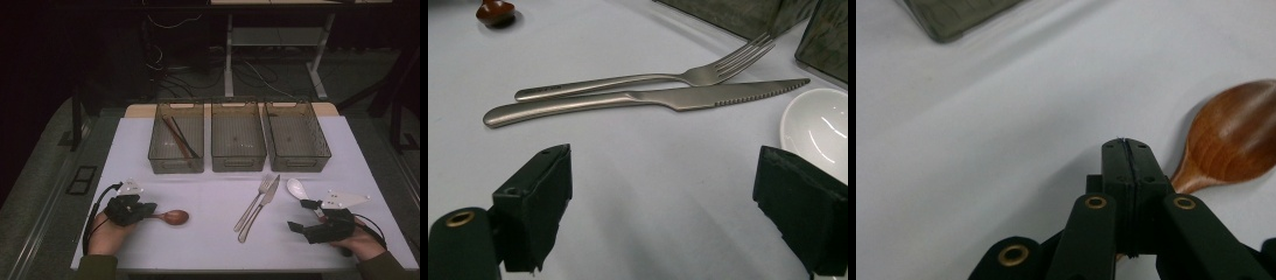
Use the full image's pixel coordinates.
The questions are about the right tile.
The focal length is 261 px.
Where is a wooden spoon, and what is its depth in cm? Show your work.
Location: (1239, 136)
Edges: (1226, 89), (1244, 181)
Size in pixels = sqrt((1244 - 1226)**2 + (181 - 89)**2) = 94 px
True size ~ 4.5 cm
Distance = focal length * true size / size in pixels = 261 * 4.5 / 94 = 12.5 cm
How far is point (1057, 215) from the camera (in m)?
0.115
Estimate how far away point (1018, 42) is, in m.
0.150
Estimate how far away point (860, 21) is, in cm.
14.8
